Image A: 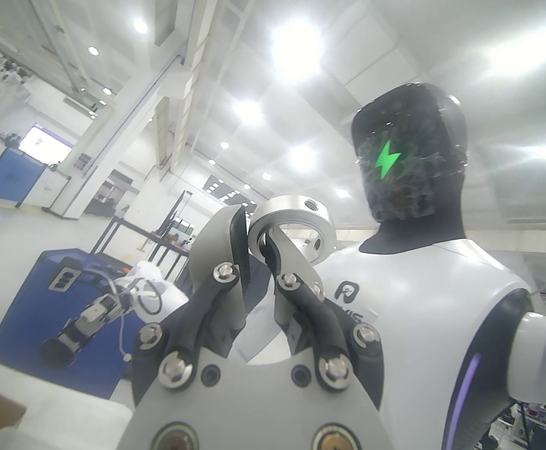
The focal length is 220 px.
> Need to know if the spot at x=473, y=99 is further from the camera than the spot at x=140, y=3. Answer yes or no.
No.
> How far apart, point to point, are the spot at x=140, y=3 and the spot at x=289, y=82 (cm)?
About 299 cm.
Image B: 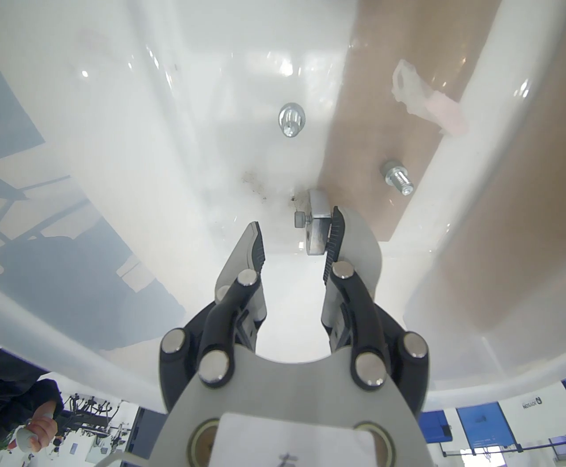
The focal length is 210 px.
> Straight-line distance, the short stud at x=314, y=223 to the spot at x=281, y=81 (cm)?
About 7 cm.
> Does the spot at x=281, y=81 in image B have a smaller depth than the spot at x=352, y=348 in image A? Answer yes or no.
No.
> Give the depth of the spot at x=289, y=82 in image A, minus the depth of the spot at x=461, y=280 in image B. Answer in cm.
364 cm.
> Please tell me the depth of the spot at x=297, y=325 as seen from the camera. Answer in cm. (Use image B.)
About 26 cm.
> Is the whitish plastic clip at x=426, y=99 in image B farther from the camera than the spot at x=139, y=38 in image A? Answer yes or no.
No.
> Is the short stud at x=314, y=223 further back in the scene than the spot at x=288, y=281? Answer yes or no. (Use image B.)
No.
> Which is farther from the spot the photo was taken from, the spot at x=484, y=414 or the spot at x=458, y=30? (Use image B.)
The spot at x=484, y=414.
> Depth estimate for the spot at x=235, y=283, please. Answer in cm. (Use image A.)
About 9 cm.
